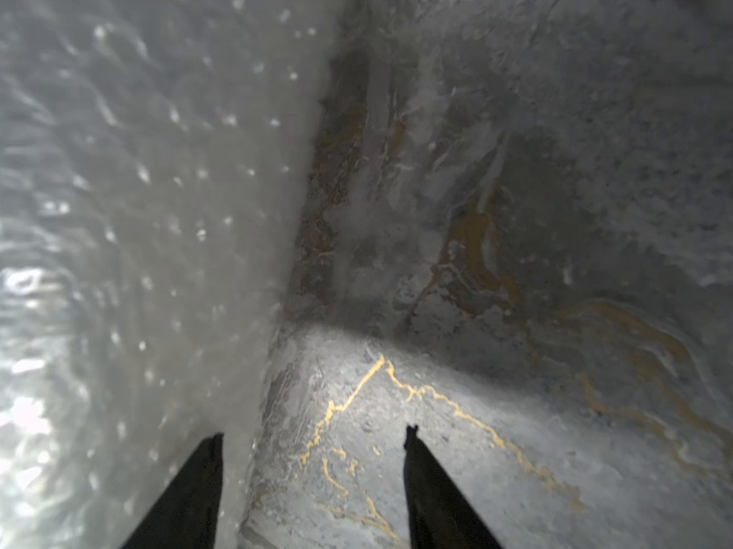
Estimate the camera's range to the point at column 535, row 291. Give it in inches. 4.6 in
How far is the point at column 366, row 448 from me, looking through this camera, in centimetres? 13.6 cm
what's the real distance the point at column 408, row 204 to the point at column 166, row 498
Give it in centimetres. 9.5 cm
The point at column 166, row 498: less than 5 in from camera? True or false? true
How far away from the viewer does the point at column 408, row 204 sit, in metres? 0.117 m
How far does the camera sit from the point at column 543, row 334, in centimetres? 11.8 cm
